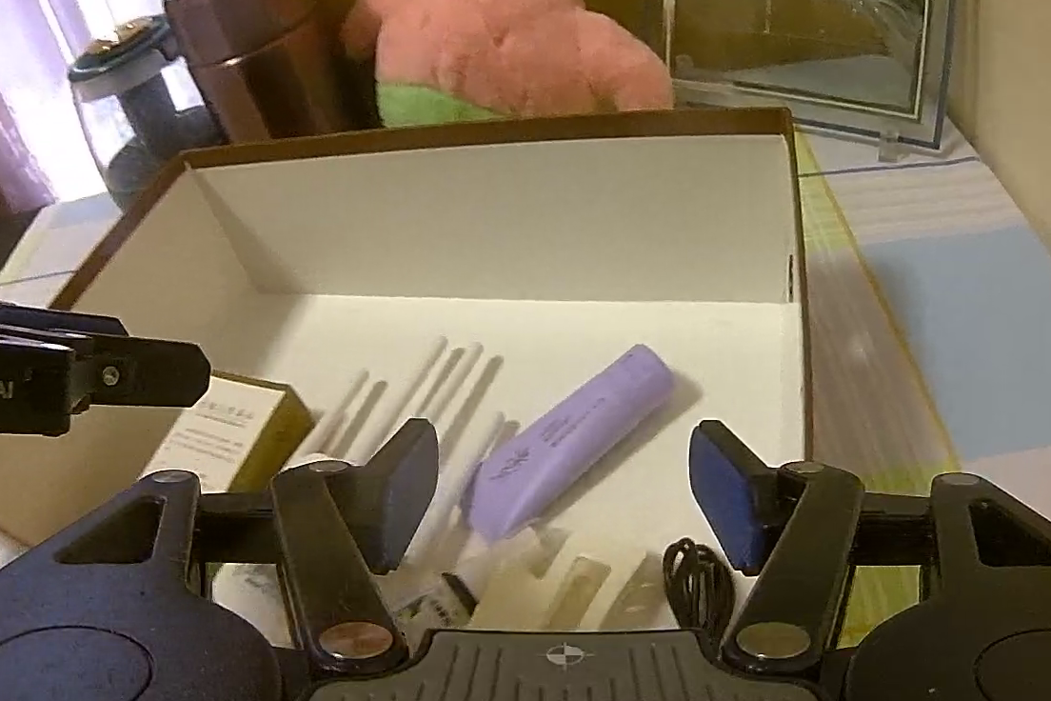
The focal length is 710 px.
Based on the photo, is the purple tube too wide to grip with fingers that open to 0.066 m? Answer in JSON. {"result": false}
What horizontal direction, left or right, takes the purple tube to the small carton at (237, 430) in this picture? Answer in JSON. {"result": "left"}
